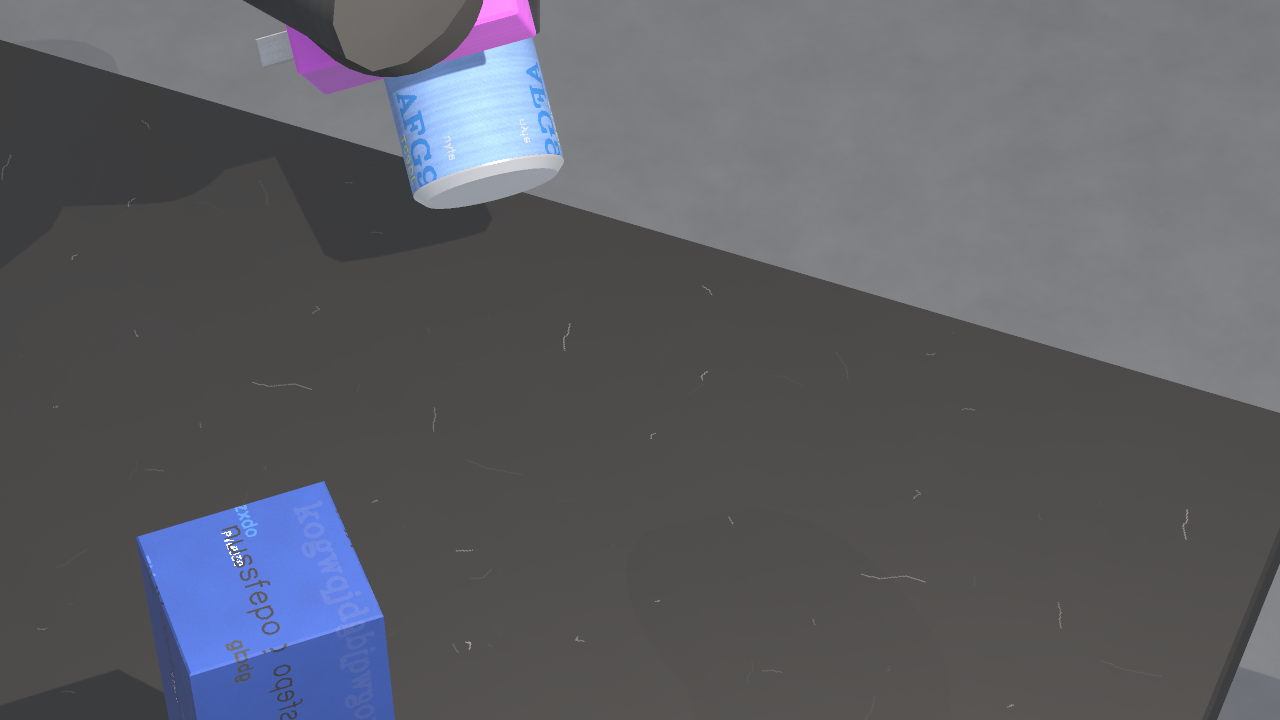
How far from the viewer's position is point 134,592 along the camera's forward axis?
5.097ft

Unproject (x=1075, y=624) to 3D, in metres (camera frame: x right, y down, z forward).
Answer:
(0.183, 0.111, 1.533)

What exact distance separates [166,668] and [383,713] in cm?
8.5

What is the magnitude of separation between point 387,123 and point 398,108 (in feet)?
3.720

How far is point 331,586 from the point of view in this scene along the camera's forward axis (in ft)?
4.273

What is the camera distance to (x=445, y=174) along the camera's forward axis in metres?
1.526

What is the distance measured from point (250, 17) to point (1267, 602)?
90.8 centimetres

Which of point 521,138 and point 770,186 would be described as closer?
point 521,138

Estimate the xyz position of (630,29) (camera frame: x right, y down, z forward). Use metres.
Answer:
(-0.007, -0.248, 2.739)

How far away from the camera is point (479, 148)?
1.523 metres

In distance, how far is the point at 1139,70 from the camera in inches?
106.23

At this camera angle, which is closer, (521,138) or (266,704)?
(266,704)

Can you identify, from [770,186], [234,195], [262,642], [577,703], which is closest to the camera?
[262,642]

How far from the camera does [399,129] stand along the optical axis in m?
1.548

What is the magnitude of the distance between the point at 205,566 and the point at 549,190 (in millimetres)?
1330

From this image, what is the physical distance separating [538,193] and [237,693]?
4.430 feet

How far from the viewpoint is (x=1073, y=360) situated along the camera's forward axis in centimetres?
163.6

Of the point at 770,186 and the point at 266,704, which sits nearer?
the point at 266,704

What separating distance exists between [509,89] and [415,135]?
0.145 feet

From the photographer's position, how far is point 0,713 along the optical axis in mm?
1510

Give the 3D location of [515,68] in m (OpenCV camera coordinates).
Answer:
(-0.052, -0.123, 1.536)

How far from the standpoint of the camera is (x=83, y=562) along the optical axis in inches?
61.63

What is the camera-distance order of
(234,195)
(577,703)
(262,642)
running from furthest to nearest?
(234,195) > (577,703) > (262,642)
